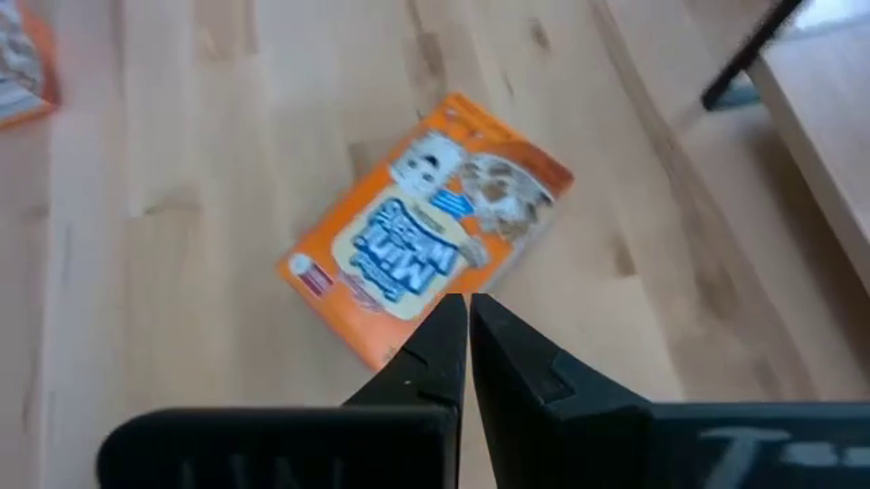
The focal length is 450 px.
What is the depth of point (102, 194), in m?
0.254
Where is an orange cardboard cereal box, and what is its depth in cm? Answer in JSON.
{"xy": [424, 232], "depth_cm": 19.0}
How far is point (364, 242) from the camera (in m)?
0.190
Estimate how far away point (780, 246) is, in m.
0.223
